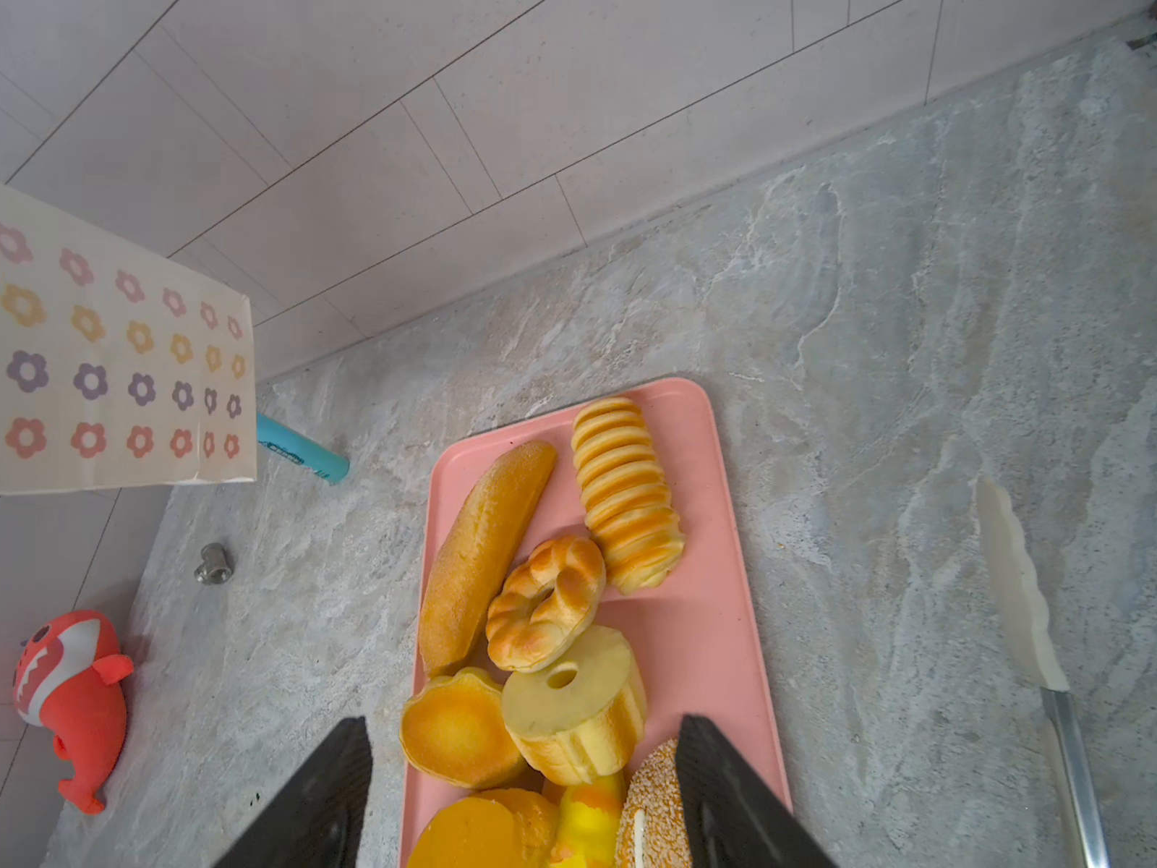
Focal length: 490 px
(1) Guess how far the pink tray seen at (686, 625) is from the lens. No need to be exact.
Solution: The pink tray seen at (686, 625) has a depth from the camera of 33 centimetres.
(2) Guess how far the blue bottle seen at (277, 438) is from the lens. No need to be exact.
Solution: The blue bottle seen at (277, 438) has a depth from the camera of 50 centimetres.
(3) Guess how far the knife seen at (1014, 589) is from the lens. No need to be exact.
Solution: The knife seen at (1014, 589) has a depth from the camera of 23 centimetres.
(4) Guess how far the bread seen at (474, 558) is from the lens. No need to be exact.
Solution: The bread seen at (474, 558) has a depth from the camera of 38 centimetres.
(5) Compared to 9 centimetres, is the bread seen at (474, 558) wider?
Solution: Nope.
